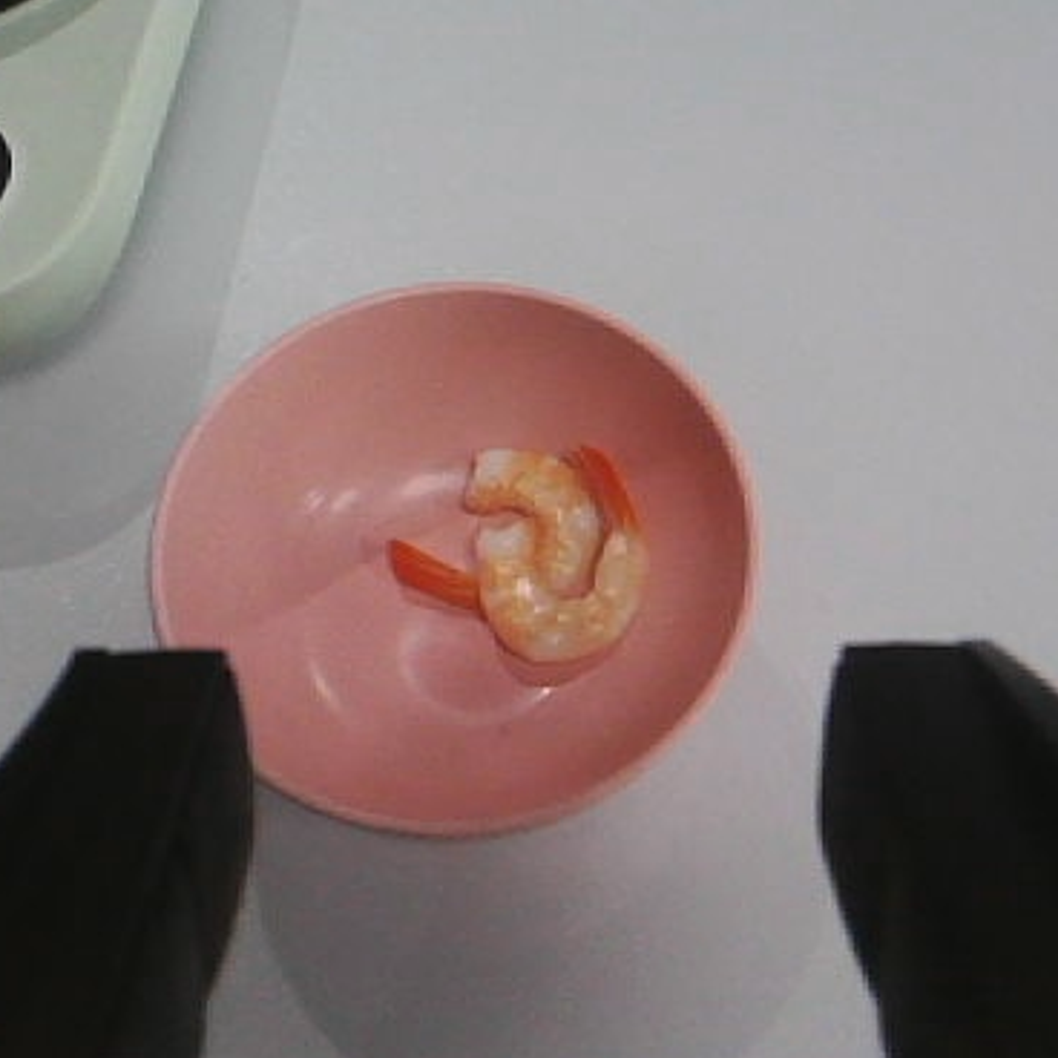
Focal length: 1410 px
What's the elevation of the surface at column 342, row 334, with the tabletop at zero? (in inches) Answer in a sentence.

Measured up from the tabletop, the surface at column 342, row 334 is at 2in.

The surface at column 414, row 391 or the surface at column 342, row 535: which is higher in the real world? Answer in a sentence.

Of the surface at column 414, row 391 and the surface at column 342, row 535, the surface at column 414, row 391 is higher.

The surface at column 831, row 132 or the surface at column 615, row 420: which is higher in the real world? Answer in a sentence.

Of the surface at column 831, row 132 and the surface at column 615, row 420, the surface at column 615, row 420 is higher.

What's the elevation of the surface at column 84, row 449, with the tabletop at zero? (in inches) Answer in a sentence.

Relative to the tabletop, the height of the surface at column 84, row 449 is 0in.

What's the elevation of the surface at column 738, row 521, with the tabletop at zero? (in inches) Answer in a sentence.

The surface at column 738, row 521 is 2in above the tabletop.

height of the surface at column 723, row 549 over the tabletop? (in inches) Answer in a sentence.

Measured up from the tabletop, the surface at column 723, row 549 is at 2in.

